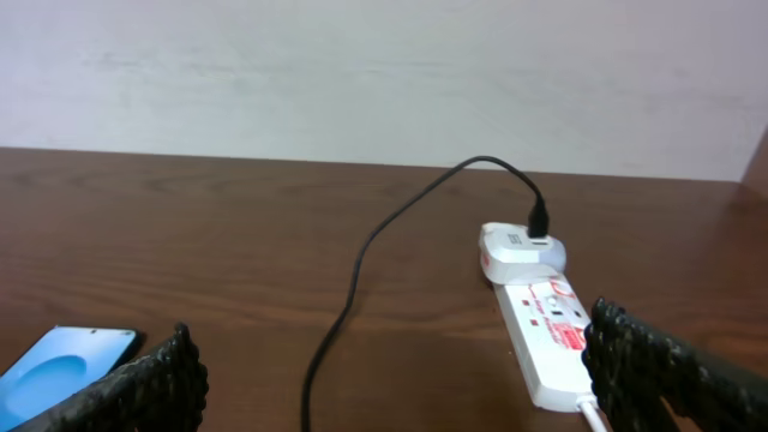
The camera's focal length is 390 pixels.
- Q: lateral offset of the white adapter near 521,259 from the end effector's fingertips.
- Close to 11.7 centimetres right.
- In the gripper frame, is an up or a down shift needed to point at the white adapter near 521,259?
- You'd move down.
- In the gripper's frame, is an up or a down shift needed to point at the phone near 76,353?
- Move the gripper down.
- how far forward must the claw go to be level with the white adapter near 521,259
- About 21.1 centimetres along the axis.
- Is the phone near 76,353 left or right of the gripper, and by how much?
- 22.7 centimetres left, roughly.
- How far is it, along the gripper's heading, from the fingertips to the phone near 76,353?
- Something like 14.5 centimetres.
